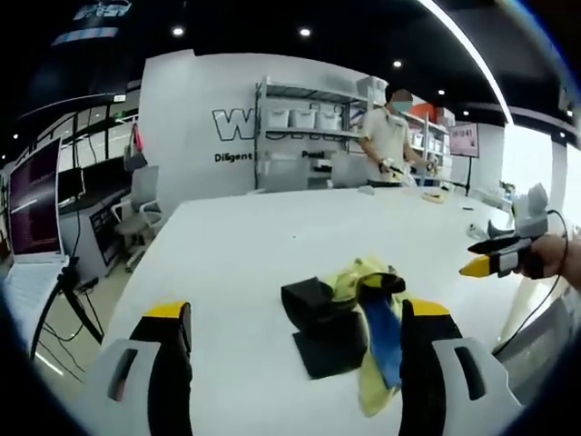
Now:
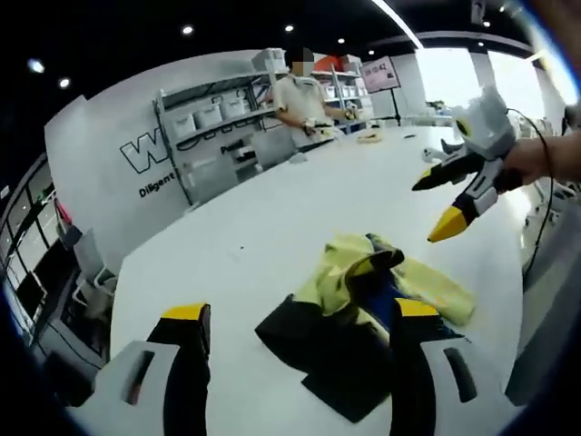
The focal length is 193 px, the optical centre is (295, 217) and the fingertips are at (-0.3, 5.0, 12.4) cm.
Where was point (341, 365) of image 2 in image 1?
[326, 334]
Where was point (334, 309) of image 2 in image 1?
[341, 298]
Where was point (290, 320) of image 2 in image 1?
[310, 290]
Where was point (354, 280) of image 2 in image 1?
[363, 286]
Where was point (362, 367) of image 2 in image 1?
[339, 342]
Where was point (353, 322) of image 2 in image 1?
[349, 309]
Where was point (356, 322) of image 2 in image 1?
[351, 310]
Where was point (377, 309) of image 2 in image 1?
[369, 312]
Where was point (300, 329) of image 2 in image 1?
[313, 299]
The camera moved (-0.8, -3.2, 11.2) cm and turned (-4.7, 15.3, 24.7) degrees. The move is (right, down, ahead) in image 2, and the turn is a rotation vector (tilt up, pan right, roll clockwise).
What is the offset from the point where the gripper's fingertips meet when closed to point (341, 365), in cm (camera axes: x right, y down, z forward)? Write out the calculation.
Match in image 1: (326, 334)
Lens distortion: too large to triangulate
Depth ≈ 16.3 cm
Right of the camera ≈ 5.2 cm
Down from the camera ≈ 16.5 cm
From the fingertips = (right, down, depth) - fingertips = (5.2, 16.5, 16.3) - (-0.3, 5.0, 12.4) = (5.5, 11.5, 3.9) cm
Between the fingers? no
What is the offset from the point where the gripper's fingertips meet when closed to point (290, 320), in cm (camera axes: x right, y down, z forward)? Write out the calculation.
Match in image 1: (310, 290)
Lens distortion: too large to triangulate
Depth ≈ 21.9 cm
Right of the camera ≈ -0.7 cm
Down from the camera ≈ 13.0 cm
From the fingertips = (right, down, depth) - fingertips = (-0.7, 13.0, 21.9) - (-0.3, 5.0, 12.4) = (-0.4, 8.0, 9.5) cm
Between the fingers? no
